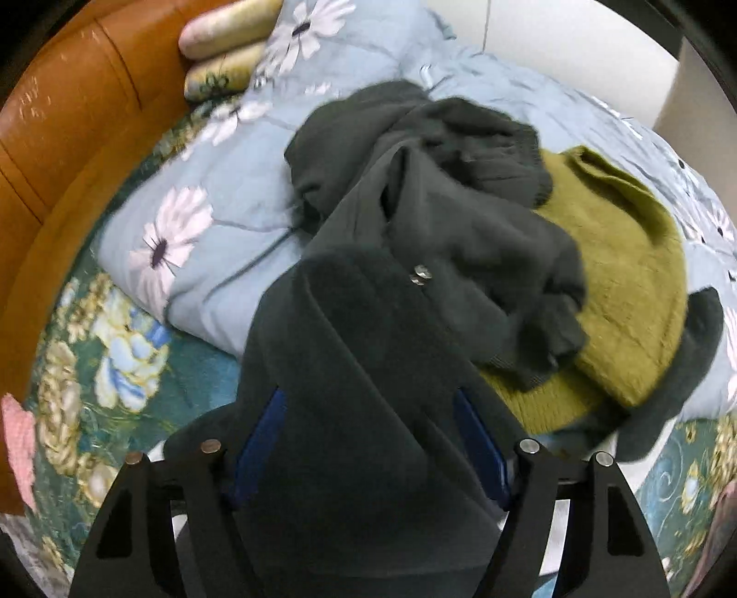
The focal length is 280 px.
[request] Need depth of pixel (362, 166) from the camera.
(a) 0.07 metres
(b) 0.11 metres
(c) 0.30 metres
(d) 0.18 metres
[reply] (d)
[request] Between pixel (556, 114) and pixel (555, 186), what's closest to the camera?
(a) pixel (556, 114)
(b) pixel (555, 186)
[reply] (b)
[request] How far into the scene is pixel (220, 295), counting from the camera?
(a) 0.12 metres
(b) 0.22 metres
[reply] (b)
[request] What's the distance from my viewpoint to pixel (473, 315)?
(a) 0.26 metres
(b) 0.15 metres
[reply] (b)
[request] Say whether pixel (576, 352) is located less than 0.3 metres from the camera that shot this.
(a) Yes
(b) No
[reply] (a)
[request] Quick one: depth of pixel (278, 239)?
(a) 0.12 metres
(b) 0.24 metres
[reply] (b)
